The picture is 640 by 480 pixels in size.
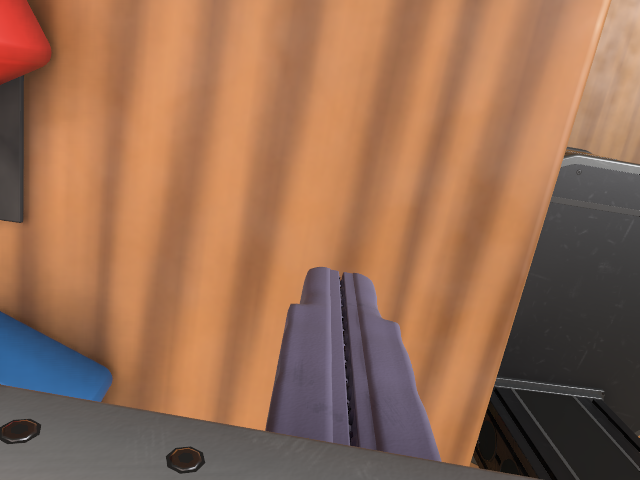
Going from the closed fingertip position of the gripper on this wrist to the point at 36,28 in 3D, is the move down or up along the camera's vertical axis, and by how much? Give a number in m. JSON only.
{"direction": "up", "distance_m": 0.119}

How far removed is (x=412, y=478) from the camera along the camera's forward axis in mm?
69

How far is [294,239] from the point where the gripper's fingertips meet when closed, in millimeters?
100

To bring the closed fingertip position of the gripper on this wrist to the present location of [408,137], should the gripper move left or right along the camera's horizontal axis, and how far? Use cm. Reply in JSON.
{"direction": "right", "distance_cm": 4.1}

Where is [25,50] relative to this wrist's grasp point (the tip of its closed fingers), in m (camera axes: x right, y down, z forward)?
(-0.131, -0.103, 0.034)

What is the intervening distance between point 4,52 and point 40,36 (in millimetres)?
37

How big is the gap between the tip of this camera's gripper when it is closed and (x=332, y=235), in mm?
99

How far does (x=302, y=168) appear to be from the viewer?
0.882 ft

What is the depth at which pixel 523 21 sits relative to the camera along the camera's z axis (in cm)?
25.3

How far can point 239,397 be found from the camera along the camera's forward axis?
30.8 cm

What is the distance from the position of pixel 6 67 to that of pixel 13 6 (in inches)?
1.08

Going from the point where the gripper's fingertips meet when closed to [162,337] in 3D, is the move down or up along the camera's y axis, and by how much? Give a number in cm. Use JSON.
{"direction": "down", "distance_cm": 3.4}

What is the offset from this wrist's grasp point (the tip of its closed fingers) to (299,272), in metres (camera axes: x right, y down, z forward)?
(-0.017, -0.004, 0.102)

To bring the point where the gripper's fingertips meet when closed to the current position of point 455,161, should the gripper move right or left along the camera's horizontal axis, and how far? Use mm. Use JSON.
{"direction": "right", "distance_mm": 67}

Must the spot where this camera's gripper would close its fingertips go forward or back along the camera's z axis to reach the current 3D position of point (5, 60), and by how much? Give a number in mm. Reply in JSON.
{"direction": "forward", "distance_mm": 23}

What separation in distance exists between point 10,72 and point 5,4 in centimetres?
2.9

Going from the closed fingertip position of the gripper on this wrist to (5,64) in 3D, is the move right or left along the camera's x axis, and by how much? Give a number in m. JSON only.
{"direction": "left", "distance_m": 0.135}

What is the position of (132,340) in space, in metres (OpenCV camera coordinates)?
(-0.107, 0.057, 0.292)

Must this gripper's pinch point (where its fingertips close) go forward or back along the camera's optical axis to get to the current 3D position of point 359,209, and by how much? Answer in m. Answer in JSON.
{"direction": "forward", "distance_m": 0.093}

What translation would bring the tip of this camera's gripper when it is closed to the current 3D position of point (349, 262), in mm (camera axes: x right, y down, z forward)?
(11, -10, 101)
